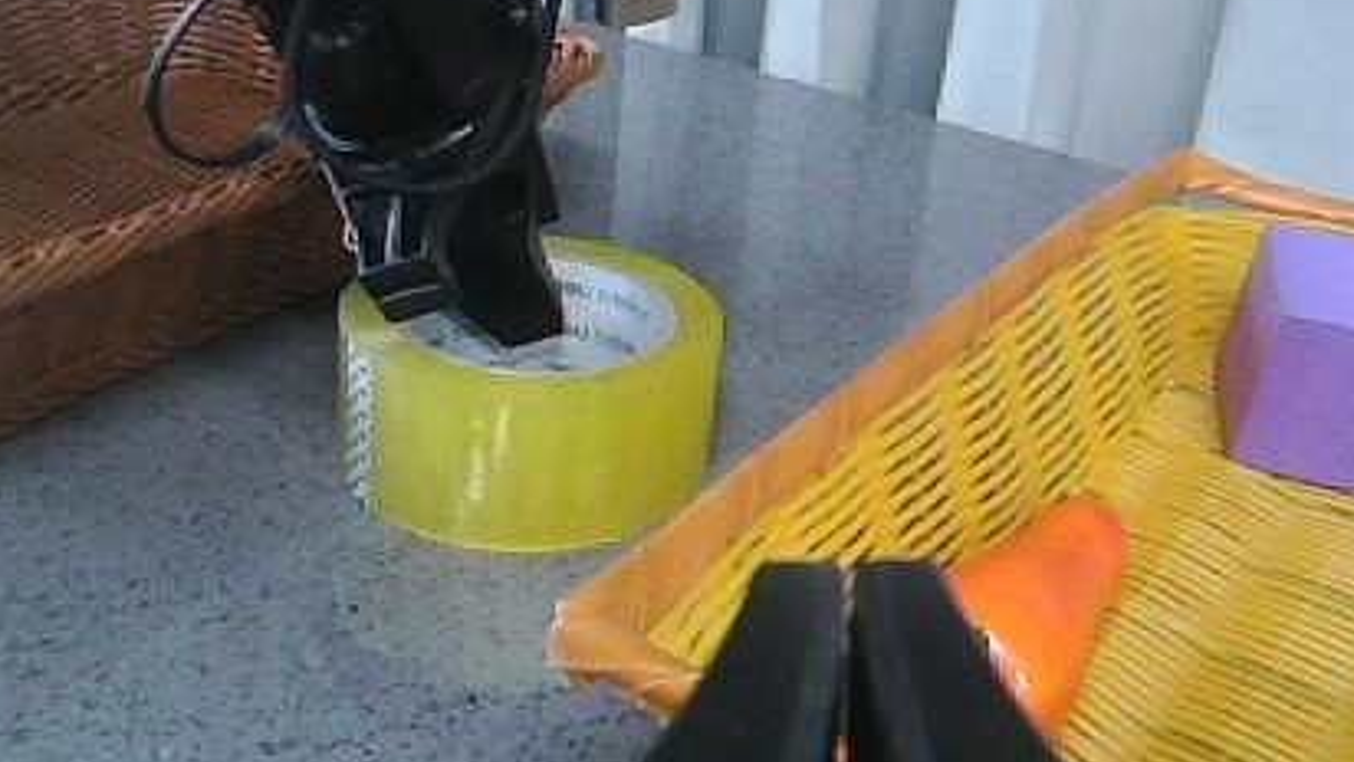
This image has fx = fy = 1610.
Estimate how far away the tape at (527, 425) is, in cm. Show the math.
Physical span ≈ 10.6 cm
Edge pixels: (340, 394), (718, 394)
Span in pixels = 718 - 340 = 378 px
Distance from the camera = focal length * physical span / span in pixels = 1610 * 10.6 / 378 = 45.1 cm
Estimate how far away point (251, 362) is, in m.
0.516
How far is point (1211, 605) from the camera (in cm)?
45.2
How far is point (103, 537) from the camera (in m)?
0.428
